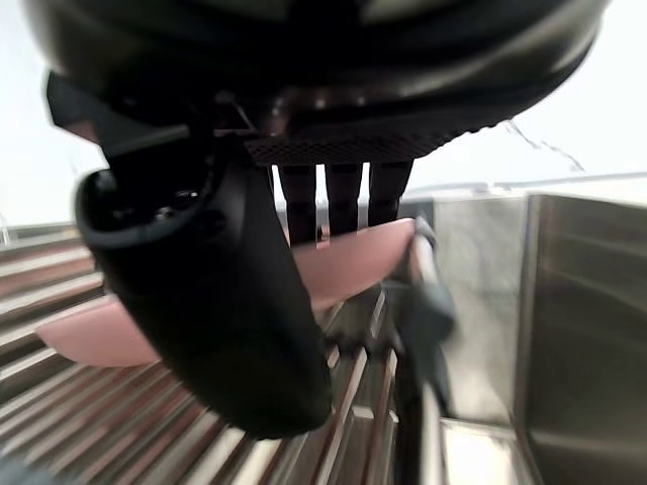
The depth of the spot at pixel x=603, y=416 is 0.133 m.
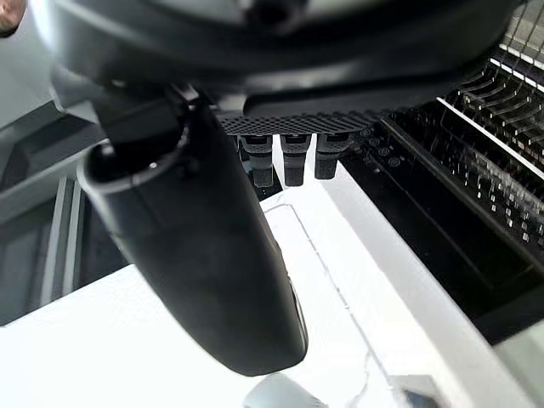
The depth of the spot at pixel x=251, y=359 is 0.079 m.
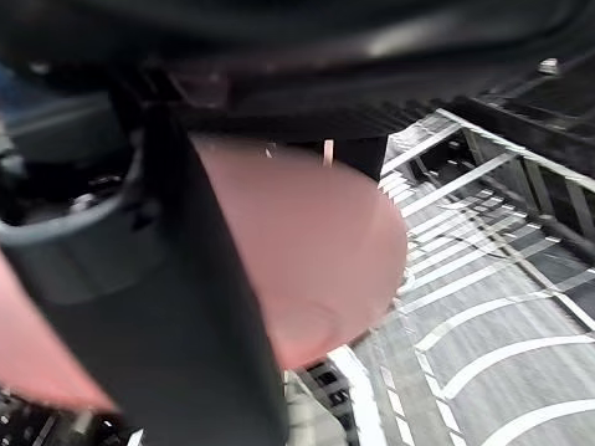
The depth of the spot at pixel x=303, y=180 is 0.085 m.
